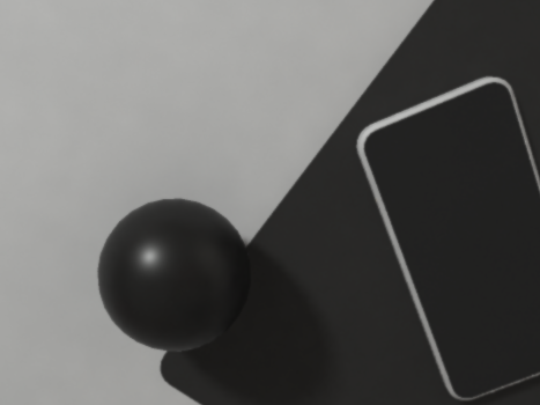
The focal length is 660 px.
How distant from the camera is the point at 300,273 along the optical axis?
12.75 inches

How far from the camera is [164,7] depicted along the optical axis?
0.29m

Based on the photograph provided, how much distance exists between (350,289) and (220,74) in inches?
4.83

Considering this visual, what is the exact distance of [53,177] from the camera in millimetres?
307

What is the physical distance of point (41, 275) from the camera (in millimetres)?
318

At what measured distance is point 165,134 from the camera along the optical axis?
30.6cm

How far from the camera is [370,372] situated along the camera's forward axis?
339 mm

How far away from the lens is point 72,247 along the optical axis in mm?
315

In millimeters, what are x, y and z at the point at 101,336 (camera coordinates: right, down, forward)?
(-86, 68, 327)

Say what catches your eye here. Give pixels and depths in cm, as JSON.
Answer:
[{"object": "ball", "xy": [174, 274], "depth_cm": 25.2}, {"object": "phone", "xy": [474, 237], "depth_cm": 31.6}]

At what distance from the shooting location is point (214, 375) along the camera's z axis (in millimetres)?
334

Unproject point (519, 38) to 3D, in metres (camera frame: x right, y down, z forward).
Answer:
(0.112, -0.073, 0.304)
